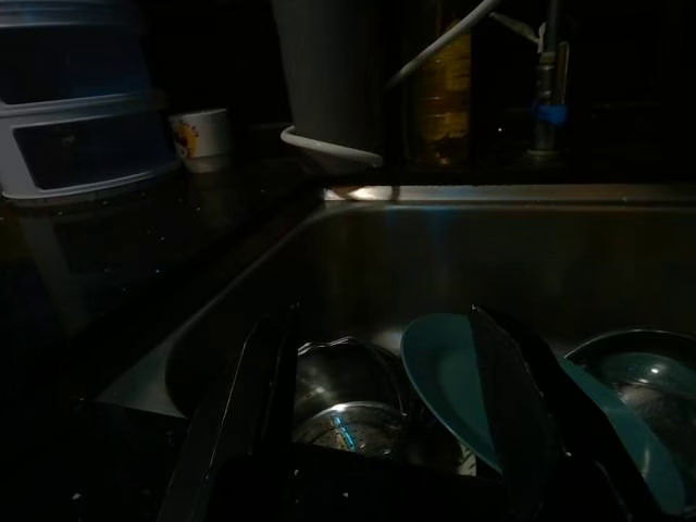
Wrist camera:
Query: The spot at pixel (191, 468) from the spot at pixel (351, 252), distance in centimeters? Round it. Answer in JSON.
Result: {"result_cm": 42}
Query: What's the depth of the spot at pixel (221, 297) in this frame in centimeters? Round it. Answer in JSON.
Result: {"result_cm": 33}
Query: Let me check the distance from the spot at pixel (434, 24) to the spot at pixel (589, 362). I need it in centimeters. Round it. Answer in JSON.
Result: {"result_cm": 37}
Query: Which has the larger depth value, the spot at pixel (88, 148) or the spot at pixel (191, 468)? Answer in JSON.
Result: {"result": "spot at pixel (88, 148)"}
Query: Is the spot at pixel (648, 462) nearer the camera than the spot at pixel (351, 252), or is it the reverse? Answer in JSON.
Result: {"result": "spot at pixel (648, 462)"}
